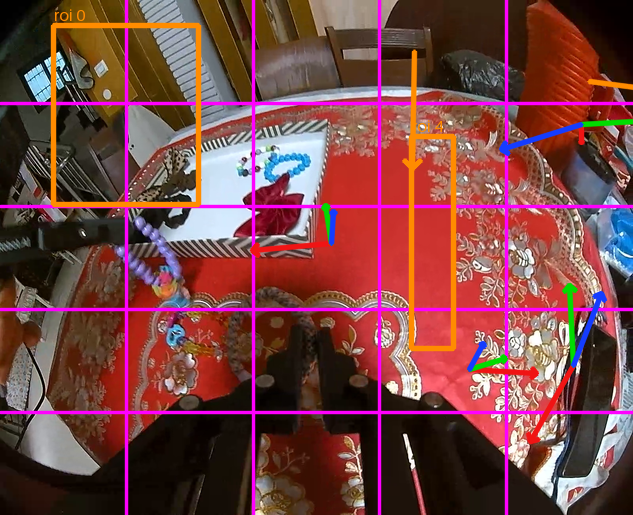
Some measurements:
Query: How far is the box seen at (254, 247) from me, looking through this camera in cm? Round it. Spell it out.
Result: Twenty-three centimetres
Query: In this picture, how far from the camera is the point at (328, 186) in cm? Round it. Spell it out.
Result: Twenty-eight centimetres
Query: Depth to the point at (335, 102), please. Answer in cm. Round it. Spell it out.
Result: Forty-three centimetres
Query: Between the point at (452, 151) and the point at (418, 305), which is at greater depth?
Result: The point at (452, 151)
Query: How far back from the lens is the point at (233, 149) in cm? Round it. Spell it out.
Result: Thirty-eight centimetres
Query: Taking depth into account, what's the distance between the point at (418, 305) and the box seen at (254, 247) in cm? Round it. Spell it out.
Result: Sixteen centimetres
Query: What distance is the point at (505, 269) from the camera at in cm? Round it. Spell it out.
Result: Eighteen centimetres
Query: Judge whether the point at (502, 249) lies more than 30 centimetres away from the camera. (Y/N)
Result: N
